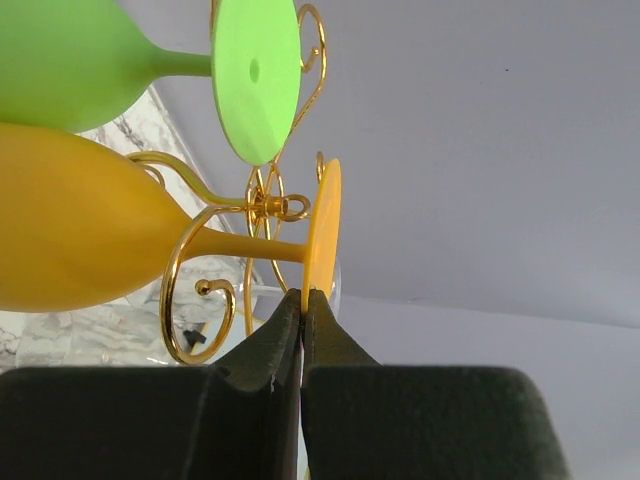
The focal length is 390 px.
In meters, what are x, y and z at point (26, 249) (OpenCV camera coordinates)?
(-0.101, 0.002, 0.132)

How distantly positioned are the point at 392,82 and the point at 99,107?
0.401 m

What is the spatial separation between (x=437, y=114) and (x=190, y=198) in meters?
0.442

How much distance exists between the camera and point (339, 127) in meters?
0.579

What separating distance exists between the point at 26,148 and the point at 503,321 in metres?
0.963

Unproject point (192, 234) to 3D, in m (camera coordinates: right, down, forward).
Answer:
(-0.050, -0.004, 0.150)

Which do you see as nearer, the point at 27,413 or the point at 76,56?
the point at 27,413

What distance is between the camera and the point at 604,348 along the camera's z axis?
0.834m

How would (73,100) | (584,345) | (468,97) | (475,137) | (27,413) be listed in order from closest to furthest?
(27,413)
(73,100)
(468,97)
(475,137)
(584,345)

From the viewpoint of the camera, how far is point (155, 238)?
14.7 centimetres

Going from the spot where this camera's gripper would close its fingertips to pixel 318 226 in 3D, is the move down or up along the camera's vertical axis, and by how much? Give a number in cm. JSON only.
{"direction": "up", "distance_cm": 2.6}

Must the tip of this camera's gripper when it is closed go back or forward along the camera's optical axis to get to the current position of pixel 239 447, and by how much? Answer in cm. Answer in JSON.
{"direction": "back", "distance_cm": 9.9}

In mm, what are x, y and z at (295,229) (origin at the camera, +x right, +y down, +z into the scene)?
(-59, -32, 826)

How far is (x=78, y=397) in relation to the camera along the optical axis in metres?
0.032

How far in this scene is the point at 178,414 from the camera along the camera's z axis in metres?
0.032

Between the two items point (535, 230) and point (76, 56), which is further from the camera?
point (535, 230)

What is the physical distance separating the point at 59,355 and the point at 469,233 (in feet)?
2.134

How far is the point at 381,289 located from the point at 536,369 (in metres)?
0.376

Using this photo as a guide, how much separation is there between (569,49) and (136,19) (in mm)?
534

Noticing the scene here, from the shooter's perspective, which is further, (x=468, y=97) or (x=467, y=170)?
(x=467, y=170)

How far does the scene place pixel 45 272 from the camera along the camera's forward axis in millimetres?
137

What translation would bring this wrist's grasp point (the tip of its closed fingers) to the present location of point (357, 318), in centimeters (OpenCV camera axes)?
(9.3, 16.7, 84.3)

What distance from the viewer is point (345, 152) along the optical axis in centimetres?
61.6

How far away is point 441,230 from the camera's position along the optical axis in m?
0.720

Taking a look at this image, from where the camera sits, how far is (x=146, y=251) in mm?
147

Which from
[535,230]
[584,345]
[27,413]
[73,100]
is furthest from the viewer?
[584,345]

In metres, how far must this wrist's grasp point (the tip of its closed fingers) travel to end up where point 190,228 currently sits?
0.051
